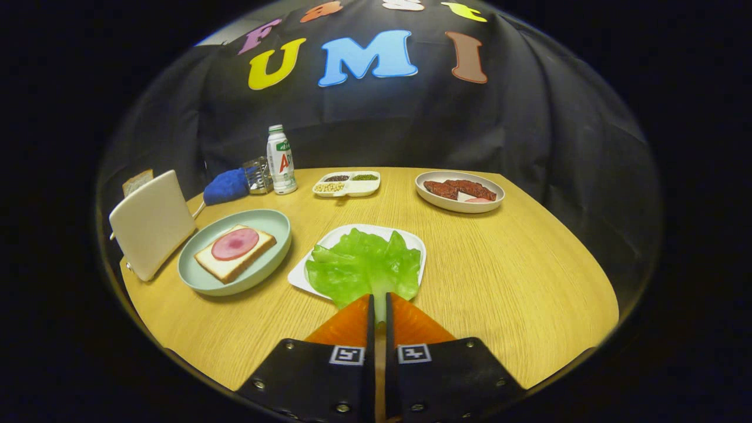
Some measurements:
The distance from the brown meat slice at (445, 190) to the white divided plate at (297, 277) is 336 mm.
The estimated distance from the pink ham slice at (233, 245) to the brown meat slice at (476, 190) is 492 mm.
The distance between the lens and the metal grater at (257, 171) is 450 mm.
